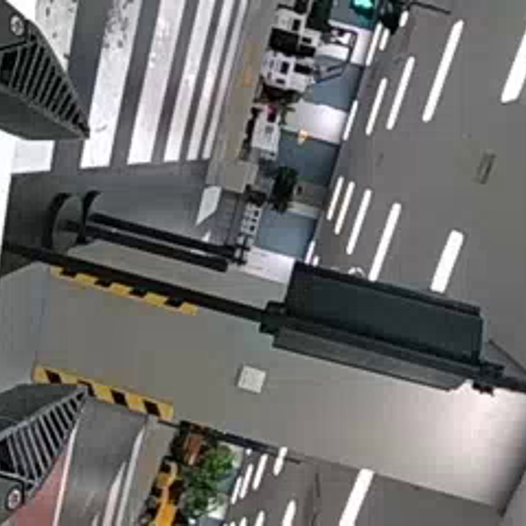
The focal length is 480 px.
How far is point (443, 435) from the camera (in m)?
2.464
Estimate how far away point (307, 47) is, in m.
9.141
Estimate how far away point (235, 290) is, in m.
2.733
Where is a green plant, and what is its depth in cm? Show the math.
Pixel: (204, 476)
Opposite edges: (184, 477), (221, 483)
Size in the image = sqrt((221 - 184)^2 + (483 - 477)^2) = 37 px
Real size: about 63.8 cm
Distance = focal length * real size / size in the image = 480 * 63.8 / 37 = 827.7 cm
